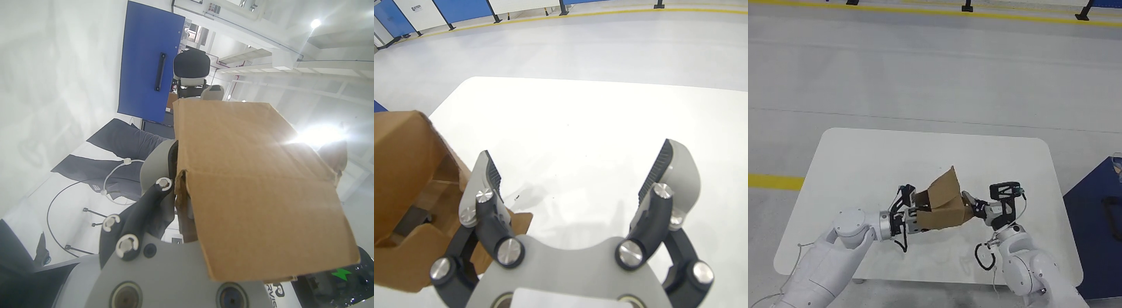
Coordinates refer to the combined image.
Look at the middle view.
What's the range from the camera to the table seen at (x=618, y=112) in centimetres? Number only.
41
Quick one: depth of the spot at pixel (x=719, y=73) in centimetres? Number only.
128
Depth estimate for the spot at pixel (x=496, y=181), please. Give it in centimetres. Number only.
11
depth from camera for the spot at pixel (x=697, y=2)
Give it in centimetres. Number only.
185
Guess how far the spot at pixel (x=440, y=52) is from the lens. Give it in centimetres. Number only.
303
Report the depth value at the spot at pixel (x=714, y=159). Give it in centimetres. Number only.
30
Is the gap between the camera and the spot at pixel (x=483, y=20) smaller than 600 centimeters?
yes
